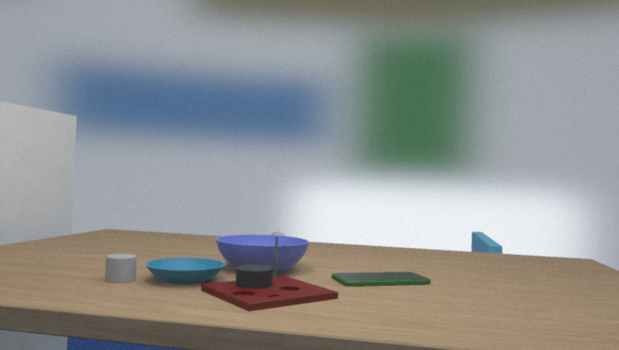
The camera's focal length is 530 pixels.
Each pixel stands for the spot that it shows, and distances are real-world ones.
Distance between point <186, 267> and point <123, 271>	10 centimeters
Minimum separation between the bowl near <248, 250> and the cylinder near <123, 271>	13 centimeters
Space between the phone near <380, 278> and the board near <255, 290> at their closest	6 centimeters
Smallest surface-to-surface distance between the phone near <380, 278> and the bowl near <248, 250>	6 centimeters
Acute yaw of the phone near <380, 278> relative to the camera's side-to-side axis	17°
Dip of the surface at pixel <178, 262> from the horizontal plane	53°
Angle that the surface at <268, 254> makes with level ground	69°
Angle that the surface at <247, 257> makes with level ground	60°
